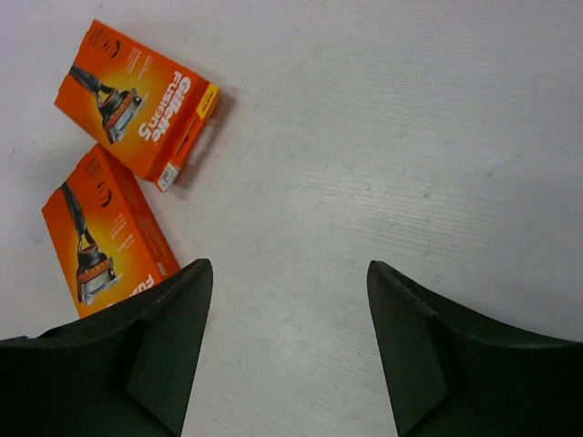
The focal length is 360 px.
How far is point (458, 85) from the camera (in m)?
0.22
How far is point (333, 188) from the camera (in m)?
0.25
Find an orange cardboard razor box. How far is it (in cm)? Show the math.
Location: (147, 106)
Edge pixels: (107, 150), (159, 53)
Span in pixels = sqrt((159 - 107)^2 + (150 - 53)^2) = 110 px
True span ≈ 9.8 cm
Distance from the camera = focal length * true span / span in pixels = 360 * 9.8 / 110 = 32.1 cm
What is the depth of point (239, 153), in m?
0.29
